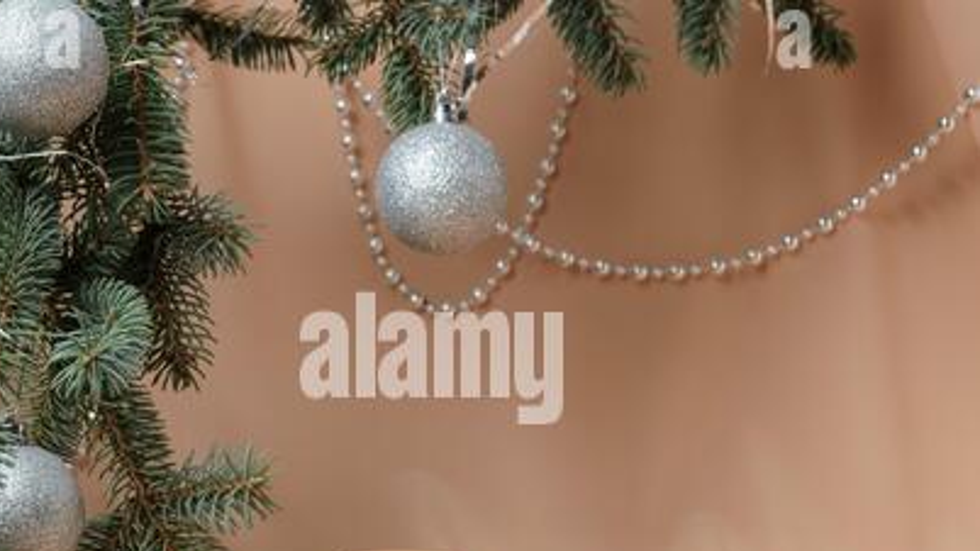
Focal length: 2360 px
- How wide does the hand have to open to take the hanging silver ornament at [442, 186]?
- About 0.060 m
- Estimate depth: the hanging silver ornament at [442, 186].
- About 1.108 m
